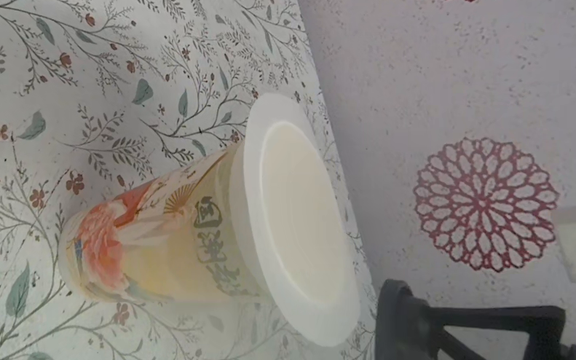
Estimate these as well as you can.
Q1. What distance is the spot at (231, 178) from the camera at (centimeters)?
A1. 25.0 centimeters

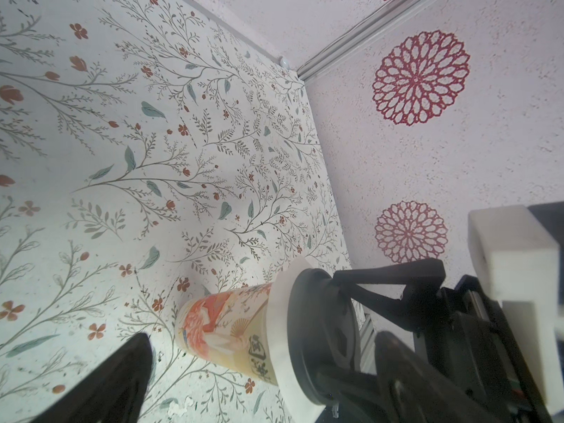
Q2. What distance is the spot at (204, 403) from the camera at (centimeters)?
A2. 26.9 centimeters

